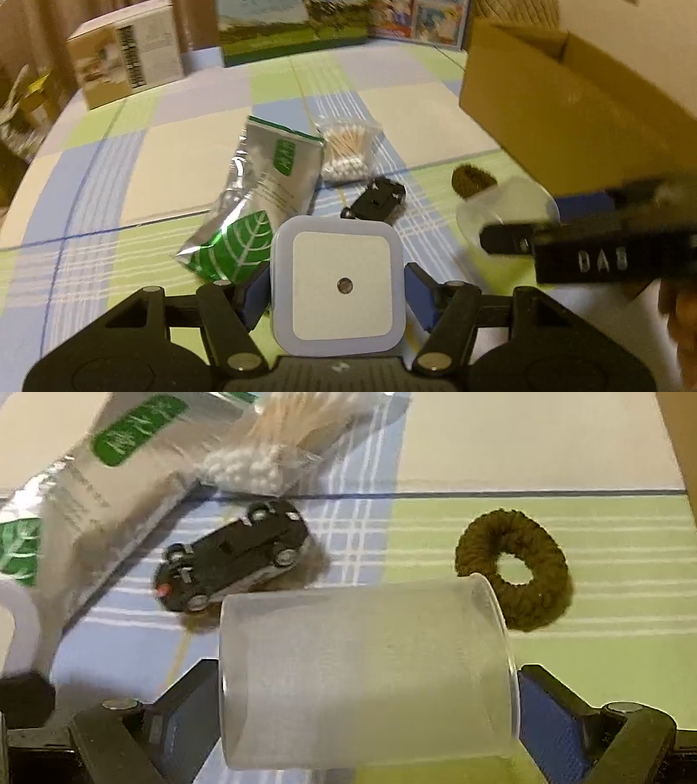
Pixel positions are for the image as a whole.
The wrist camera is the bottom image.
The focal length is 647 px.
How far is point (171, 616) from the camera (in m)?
0.258
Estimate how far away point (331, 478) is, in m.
0.304
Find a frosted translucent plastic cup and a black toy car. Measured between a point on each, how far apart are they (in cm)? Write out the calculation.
Frosted translucent plastic cup: pixel (365, 674), depth ≈ 13.6 cm
Black toy car: pixel (236, 555), depth ≈ 25.1 cm
Offset in the image plane ≈ 5.5 cm
Depth offset = 25.1 - 13.6 = 11.5 cm
Straight-line distance = √(offset in the image plane² + depth offset²) = √(5.5² + 11.5²) = 12.7 cm
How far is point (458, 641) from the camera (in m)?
0.140
